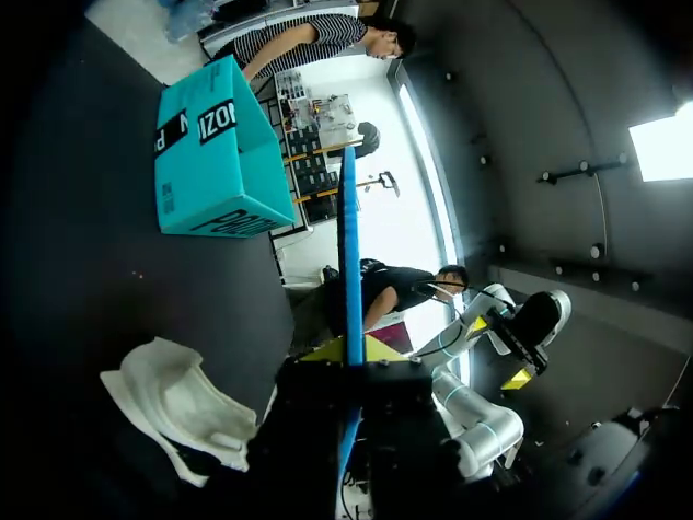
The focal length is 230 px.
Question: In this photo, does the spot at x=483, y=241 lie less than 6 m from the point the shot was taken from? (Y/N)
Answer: Y

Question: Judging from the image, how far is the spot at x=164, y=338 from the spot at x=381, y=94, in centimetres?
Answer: 414.7 cm

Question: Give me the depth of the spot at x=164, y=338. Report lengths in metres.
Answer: 0.223 m

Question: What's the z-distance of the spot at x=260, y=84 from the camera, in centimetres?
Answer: 257.4 cm

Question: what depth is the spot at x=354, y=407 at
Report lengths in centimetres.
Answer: 8.3 cm

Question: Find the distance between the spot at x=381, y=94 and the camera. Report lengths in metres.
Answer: 3.109 m

